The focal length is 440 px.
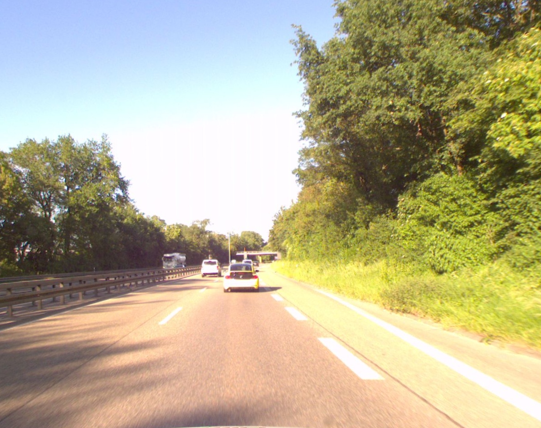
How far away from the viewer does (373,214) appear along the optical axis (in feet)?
99.5

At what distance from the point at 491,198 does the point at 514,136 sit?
5.19 m

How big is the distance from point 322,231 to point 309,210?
8.14 m

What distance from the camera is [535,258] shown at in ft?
43.3

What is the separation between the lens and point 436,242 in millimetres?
19515

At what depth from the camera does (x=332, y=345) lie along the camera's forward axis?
7.91m

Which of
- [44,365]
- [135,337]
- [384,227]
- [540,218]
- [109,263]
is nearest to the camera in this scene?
[44,365]

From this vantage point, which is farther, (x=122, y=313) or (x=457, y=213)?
(x=457, y=213)

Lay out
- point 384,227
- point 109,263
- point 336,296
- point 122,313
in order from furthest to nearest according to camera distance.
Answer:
point 109,263 > point 384,227 > point 336,296 > point 122,313

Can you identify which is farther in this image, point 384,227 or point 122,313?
point 384,227

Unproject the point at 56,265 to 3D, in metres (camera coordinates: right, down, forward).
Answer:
(-26.78, 6.29, 51.95)

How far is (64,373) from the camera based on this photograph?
551cm

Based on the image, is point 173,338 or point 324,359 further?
point 173,338

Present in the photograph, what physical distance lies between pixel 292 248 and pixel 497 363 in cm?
6600

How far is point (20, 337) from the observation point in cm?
825

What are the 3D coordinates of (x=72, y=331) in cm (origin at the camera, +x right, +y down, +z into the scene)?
(-444, 258, 920)

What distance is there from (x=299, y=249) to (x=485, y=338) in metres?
50.5

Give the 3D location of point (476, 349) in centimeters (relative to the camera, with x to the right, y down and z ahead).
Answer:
(344, 228, 765)

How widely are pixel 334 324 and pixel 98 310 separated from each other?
7.60 m

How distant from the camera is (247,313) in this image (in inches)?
489

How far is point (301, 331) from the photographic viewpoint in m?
9.42

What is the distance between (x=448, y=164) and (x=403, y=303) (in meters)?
12.3

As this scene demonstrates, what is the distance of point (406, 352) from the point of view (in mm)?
7328
